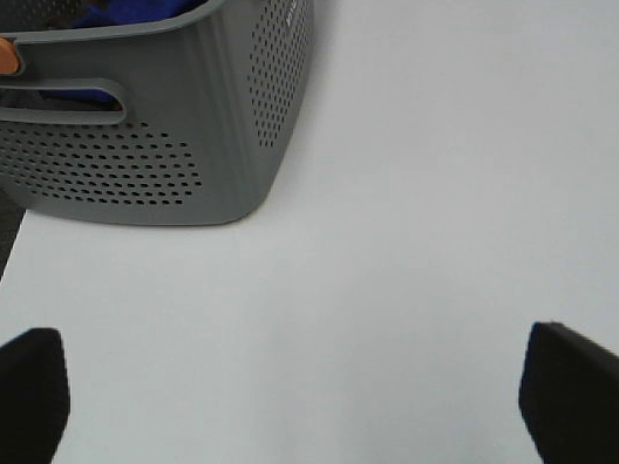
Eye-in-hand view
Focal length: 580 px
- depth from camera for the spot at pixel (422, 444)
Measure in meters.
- About 0.349 meters.
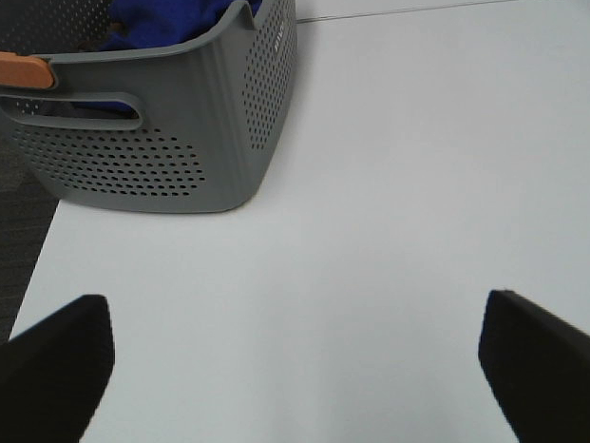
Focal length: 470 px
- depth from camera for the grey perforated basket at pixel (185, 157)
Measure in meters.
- About 0.398 meters.
